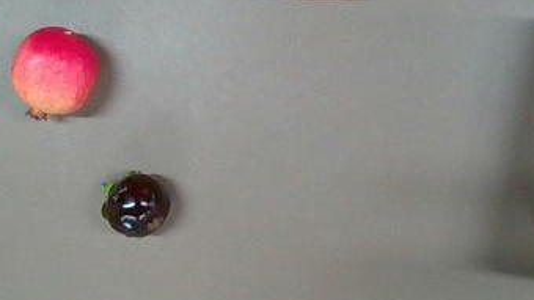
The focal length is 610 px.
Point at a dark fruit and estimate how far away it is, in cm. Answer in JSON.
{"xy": [138, 200], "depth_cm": 56.2}
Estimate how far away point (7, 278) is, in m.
0.624
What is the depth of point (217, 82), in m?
0.592
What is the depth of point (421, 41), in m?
0.584
